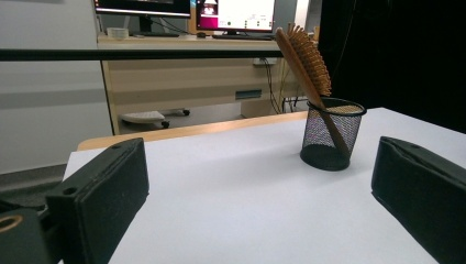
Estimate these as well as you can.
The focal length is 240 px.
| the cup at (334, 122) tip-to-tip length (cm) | 12.6 |
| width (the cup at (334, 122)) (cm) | 8.0 |
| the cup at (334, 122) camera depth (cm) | 35.1 |
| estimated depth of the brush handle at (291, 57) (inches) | 12.9 |
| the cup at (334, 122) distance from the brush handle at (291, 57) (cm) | 11.4 |
